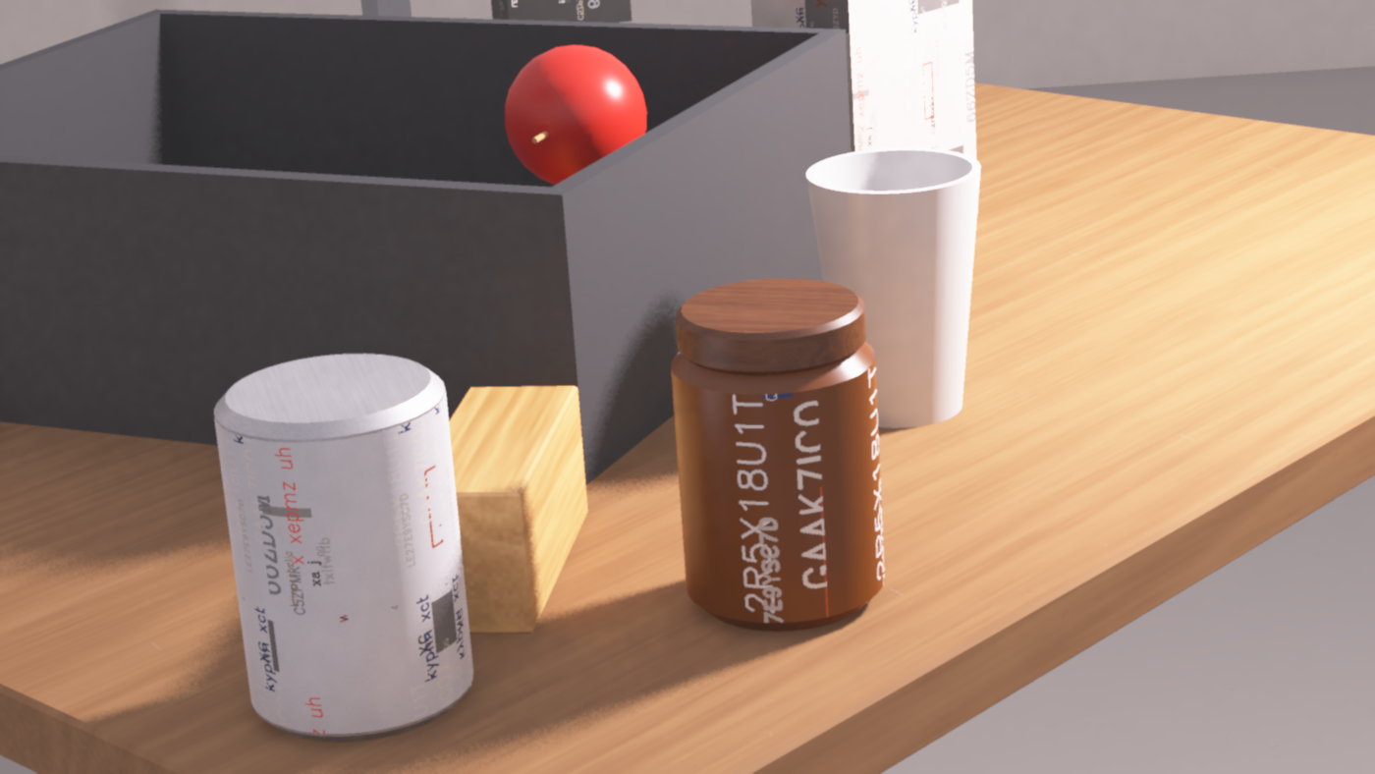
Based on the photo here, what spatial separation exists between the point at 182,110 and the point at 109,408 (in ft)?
1.094

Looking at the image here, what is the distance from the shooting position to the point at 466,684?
0.879 metres

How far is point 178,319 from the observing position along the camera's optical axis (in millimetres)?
1121

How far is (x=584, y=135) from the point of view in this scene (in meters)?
1.166

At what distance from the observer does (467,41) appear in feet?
4.450

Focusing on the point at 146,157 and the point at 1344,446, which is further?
the point at 146,157

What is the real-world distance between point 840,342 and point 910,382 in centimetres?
20.6

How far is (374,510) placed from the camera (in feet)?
2.734

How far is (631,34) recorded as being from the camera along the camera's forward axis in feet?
4.319

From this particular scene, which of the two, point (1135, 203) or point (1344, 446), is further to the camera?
point (1135, 203)

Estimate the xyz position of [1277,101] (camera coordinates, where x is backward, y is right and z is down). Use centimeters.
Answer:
(-449.8, 99.6, -48.2)

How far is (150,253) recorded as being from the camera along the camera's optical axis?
3.660 ft

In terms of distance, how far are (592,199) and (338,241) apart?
0.354 ft

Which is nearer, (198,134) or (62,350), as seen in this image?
(62,350)

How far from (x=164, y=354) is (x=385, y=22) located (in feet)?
1.004

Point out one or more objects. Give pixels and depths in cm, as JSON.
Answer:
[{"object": "cup", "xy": [904, 267], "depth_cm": 107.1}, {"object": "jar", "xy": [778, 454], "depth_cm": 89.2}]

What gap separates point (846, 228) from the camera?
3.515 feet

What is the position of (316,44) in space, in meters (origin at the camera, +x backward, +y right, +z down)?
(-1.395, -0.194, -0.179)
